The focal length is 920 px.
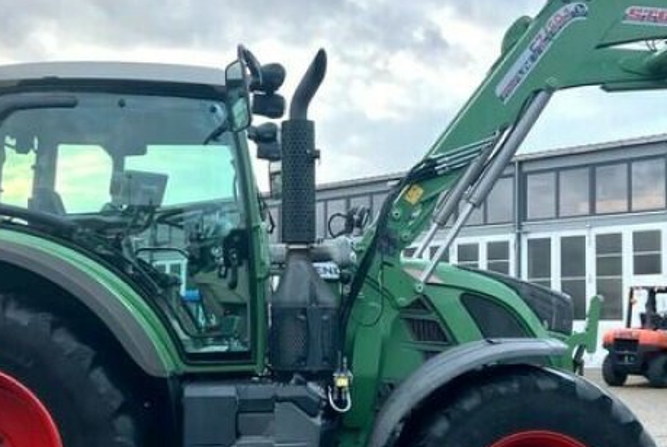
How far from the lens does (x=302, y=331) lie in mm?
4415

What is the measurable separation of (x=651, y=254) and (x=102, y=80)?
21329 mm

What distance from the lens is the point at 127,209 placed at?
452cm

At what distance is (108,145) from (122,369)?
112 cm

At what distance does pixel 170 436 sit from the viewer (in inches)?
166

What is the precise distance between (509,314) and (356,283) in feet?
2.73

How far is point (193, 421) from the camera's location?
13.5 feet

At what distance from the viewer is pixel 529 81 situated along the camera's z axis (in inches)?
194

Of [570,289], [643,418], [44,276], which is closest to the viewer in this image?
[44,276]

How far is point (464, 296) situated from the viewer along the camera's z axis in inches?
191

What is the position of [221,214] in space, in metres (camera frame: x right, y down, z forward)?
(-0.55, -0.04, 4.54)

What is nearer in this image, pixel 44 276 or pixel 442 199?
pixel 44 276

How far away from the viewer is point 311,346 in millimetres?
4410

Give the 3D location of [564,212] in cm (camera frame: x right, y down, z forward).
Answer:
(639, -29, 2555)

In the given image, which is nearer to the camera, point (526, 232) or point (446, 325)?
point (446, 325)

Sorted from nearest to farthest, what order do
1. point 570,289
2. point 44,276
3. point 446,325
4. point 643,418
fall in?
1. point 44,276
2. point 446,325
3. point 643,418
4. point 570,289

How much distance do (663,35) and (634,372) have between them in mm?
14095

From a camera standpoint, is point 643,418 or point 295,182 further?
point 643,418

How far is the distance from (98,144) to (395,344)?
1807 millimetres

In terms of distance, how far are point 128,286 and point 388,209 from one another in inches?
55.6

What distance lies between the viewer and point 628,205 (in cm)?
2431

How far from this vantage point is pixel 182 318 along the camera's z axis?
4425mm

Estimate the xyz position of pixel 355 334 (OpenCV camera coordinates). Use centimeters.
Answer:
(11, 57, 470)
